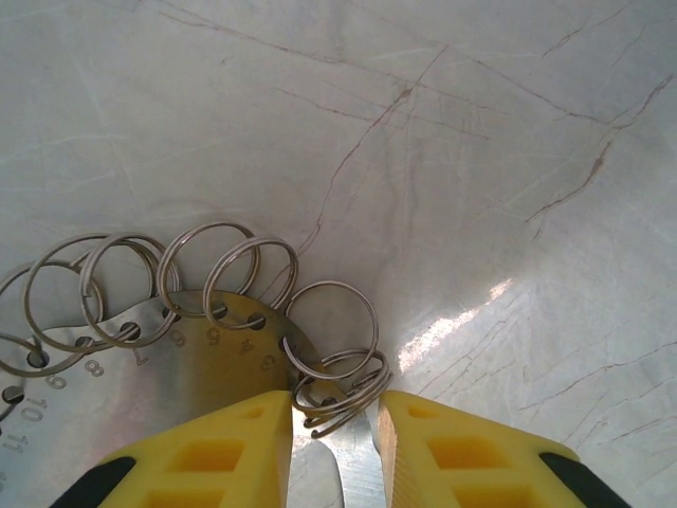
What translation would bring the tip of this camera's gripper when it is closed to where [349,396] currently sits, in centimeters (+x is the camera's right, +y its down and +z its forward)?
(0.3, 0.0, 1.0)

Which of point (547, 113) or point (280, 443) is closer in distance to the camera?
point (280, 443)

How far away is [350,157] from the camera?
95 millimetres

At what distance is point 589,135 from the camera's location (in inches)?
4.07

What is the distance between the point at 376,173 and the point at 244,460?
0.07m

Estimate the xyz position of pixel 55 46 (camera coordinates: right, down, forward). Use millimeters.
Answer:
(-55, -41, 81)

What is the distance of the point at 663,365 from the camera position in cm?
12.0

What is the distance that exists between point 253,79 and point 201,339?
58 mm

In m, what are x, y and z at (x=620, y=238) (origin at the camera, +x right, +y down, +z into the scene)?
(0.077, -0.004, 0.110)

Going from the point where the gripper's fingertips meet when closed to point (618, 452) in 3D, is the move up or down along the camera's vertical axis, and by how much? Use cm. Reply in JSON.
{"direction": "down", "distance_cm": 2.4}

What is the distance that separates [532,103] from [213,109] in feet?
0.24

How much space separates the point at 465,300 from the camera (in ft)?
0.35

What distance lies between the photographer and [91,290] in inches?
3.55

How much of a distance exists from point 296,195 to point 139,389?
0.189 ft

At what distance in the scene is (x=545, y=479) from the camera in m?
0.06

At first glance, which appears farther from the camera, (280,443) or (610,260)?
(610,260)

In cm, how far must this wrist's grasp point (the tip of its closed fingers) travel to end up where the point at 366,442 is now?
2.2

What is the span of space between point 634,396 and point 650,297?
30 mm

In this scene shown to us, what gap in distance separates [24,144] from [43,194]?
1.0cm

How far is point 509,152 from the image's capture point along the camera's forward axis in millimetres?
101

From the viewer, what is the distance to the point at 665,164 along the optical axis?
0.11 metres

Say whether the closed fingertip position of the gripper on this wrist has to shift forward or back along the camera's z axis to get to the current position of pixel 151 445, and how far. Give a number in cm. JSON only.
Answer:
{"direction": "back", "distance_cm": 2.5}

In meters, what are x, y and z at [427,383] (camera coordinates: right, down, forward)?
(0.025, 0.033, 0.108)

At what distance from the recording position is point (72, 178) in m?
0.09

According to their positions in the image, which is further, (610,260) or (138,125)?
(610,260)
